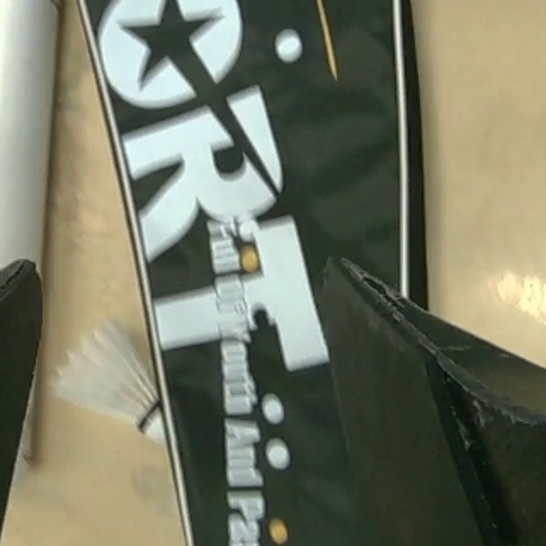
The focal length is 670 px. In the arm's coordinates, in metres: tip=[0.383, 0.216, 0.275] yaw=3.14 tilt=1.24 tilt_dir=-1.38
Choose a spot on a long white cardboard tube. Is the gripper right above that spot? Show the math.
Long white cardboard tube: pixel (14, 29)
Spot straight below the gripper: (413, 351)
Error right in the picture ~ -0.251 m
Error up in the picture ~ 0.240 m
Picture right, in the arm's axes = (cos(yaw), sin(yaw)) = (cos(3.14), sin(3.14)) = (-1.000, 0.002)
Picture up, in the arm's axes = (-sin(yaw), cos(yaw)) = (-0.002, -1.000)
Move = error right * picture right + error up * picture up = -0.251 * (-1.000, 0.002) + 0.240 * (-0.002, -1.000) = (0.251, -0.241) m
Goal = tip + move = (0.383, 0.216) + (0.251, -0.241) = (0.634, -0.025) m
Distance to move = sqrt(0.251**2 + (-0.241)**2) = 0.348 m
Lined up (within 0.02 m)? 0.348 >= 0.02, so no
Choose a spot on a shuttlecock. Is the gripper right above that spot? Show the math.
Shuttlecock: pixel (106, 378)
Spot straight below the gripper: (413, 351)
Error right in the picture ~ -0.174 m
Error up in the picture ~ -0.011 m
Picture right, in the arm's axes = (cos(yaw), sin(yaw)) = (cos(3.14), sin(3.14)) = (-1.000, 0.002)
Picture up, in the arm's axes = (-sin(yaw), cos(yaw)) = (-0.002, -1.000)
Move = error right * picture right + error up * picture up = -0.174 * (-1.000, 0.002) + (-0.011) * (-0.002, -1.000) = (0.174, 0.011) m
Goal = tip + move = (0.383, 0.216) + (0.174, 0.011) = (0.557, 0.227) m
Distance to move = sqrt(0.174**2 + 0.011**2) = 0.174 m
Lined up (within 0.02 m)? 0.174 >= 0.02, so no
